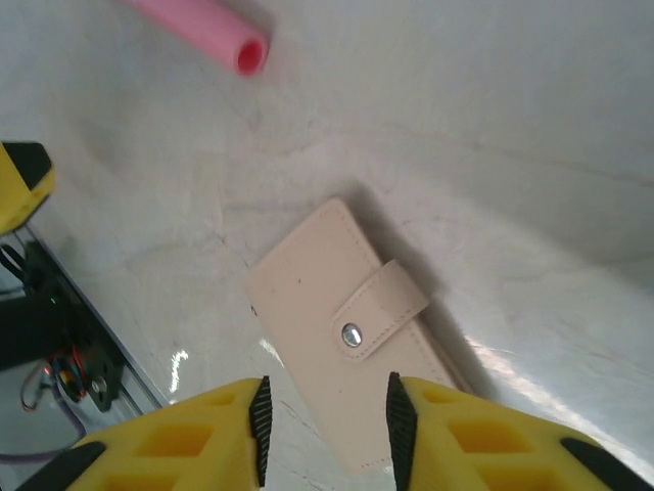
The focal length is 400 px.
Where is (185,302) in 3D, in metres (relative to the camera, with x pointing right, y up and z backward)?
(-0.091, -0.037, -0.268)

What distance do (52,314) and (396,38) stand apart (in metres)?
0.37

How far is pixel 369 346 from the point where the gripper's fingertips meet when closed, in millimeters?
68

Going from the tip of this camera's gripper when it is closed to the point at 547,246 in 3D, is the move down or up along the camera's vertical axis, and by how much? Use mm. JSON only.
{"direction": "up", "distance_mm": 35}

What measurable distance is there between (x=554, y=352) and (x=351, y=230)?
0.275 feet

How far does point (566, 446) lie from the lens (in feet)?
0.20

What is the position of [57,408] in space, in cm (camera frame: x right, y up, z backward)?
(-28.5, -17.4, -42.8)

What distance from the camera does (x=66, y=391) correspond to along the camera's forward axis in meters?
0.41

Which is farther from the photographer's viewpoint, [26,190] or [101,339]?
[101,339]

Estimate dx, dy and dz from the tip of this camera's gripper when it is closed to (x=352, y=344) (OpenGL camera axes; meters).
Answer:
(0.011, -0.005, -0.071)

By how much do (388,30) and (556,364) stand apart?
5.32 inches

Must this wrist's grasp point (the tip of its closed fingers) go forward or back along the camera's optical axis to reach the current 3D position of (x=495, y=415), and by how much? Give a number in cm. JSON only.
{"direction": "back", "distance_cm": 2.3}

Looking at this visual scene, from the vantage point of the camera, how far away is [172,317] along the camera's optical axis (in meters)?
0.28

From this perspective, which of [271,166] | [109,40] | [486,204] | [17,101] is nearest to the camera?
[486,204]

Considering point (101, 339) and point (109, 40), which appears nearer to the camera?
point (109, 40)

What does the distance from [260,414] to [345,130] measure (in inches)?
4.94

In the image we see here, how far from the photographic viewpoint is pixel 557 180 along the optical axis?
12.6cm

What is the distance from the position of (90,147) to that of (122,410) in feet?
0.75

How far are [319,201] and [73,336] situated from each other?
31.7cm

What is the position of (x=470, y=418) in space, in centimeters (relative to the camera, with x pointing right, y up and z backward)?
(2.6, -3.0, -7.0)

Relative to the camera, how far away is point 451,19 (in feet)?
0.46

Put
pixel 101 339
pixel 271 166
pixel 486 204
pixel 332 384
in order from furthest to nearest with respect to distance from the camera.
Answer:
pixel 101 339 → pixel 271 166 → pixel 332 384 → pixel 486 204

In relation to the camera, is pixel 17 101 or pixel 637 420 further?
pixel 17 101

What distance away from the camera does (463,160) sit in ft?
0.47

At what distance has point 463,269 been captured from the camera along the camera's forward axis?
0.15 metres

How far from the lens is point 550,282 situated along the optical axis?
0.432 ft

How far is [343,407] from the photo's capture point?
17.7 centimetres
